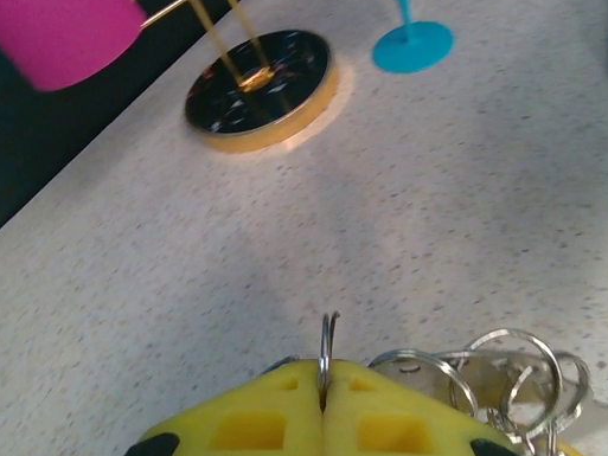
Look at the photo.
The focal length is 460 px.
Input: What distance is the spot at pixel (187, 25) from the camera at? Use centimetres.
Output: 57.0
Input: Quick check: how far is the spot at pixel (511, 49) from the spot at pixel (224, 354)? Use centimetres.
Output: 32.9
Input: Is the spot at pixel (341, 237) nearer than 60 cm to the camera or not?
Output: Yes
